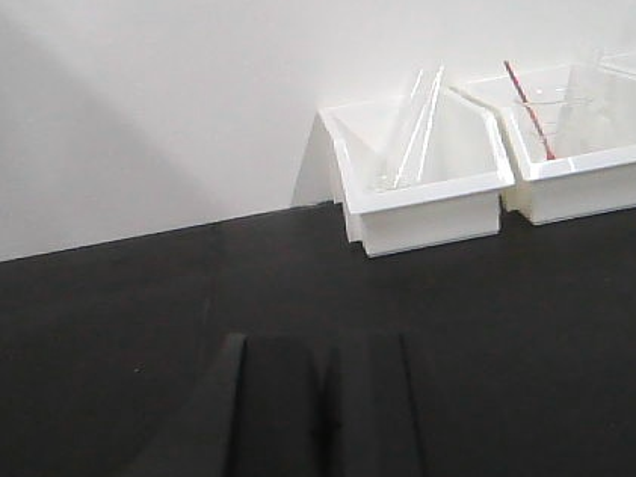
(1) Is it the spot at (496, 323) or the spot at (168, 8) that's farther from the camera?
Solution: the spot at (168, 8)
(2) Distance from camera: which is greater, the spot at (493, 109) or the spot at (499, 15)?
Solution: the spot at (499, 15)
(3) Estimate the distance between the camera and the spot at (298, 415). Give it in millimeters.
Solution: 96 mm
(4) Is the spot at (212, 178) or is the spot at (505, 209) the farther one from the camera?
Solution: the spot at (212, 178)
(5) distance the spot at (505, 209) and the spot at (168, 8)
Give it in millimeters.
Solution: 427 mm
